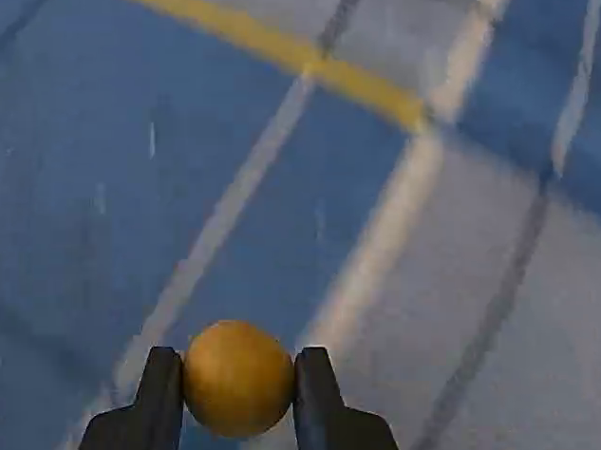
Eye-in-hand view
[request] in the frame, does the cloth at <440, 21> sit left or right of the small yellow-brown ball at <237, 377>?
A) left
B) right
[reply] B
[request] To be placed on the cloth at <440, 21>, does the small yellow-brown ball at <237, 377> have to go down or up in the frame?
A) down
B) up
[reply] B
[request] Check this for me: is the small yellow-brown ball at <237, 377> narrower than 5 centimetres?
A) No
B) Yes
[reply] B
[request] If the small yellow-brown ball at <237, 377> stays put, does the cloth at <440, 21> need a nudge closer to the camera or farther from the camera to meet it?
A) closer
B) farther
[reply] A
